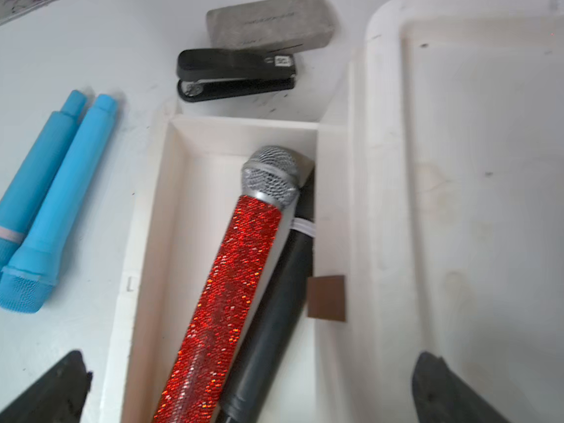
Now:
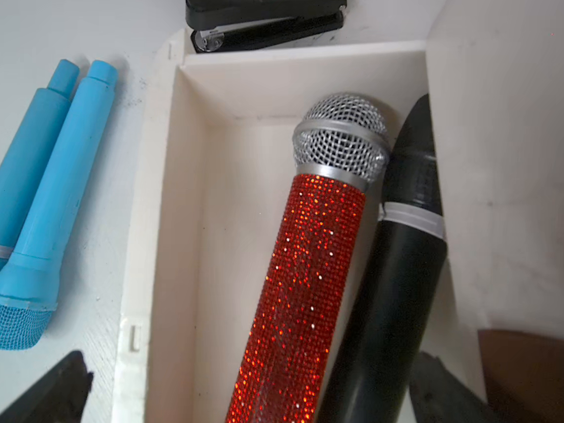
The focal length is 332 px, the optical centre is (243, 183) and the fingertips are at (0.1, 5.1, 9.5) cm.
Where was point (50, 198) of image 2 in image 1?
[59, 198]
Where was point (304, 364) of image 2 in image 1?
[231, 324]
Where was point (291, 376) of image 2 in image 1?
[221, 333]
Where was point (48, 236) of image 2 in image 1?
[55, 227]
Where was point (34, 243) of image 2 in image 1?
[44, 232]
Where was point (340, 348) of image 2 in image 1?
[257, 309]
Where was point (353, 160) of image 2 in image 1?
[274, 190]
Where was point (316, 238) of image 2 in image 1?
[248, 239]
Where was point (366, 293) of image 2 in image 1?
[279, 277]
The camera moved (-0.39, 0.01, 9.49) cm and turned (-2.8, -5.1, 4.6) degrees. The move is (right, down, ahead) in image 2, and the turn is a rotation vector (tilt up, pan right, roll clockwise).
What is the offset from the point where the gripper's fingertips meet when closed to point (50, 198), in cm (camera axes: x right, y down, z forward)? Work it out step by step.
Match in image 1: (59, 198)
Lens distortion: small
Corrected for the turn = (59, 198) rotated by (2.8, 5.1, -4.6) degrees = (97, 194)
Parallax in x = 97 - 50 = 47 px
Pixels from centre = 97 - 243 = -146 px
Depth = (focal length * move right - pixels from centre * move ahead) / parallax = (332 * (-0.39) - (-146) * 9.49) / 47 = (-129.48 - (-1385.54)) / 47 = 1256.06 / 47 = 26.7 cm
Right of the camera ≈ -15.6 cm
Down from the camera ≈ 1.1 cm
Offset = (right, down, depth) - fingertips = (-15.6, 1.1, 26.7) - (0.1, 5.1, 9.5) = (-15.7, -4.0, 17.2) cm
Would the fingertips close on that exact spot? no
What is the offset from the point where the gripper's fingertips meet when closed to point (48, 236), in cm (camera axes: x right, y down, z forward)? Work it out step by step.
Match in image 1: (55, 227)
Lens distortion: small
Corrected for the turn = (55, 227) rotated by (2.8, 5.1, -4.6) degrees = (96, 222)
Parallax in x = 96 - 48 = 48 px
Pixels from centre = 96 - 243 = -147 px
Depth = (focal length * move right - pixels from centre * move ahead) / parallax = (332 * (-0.39) - (-147) * 9.49) / 48 = (-129.48 - (-1395.03)) / 48 = 1265.55 / 48 = 26.4 cm
Right of the camera ≈ -15.6 cm
Down from the camera ≈ 4.0 cm
Offset = (right, down, depth) - fingertips = (-15.6, 4.0, 26.4) - (0.1, 5.1, 9.5) = (-15.7, -1.1, 16.9) cm
Would the fingertips close on that exact spot? no
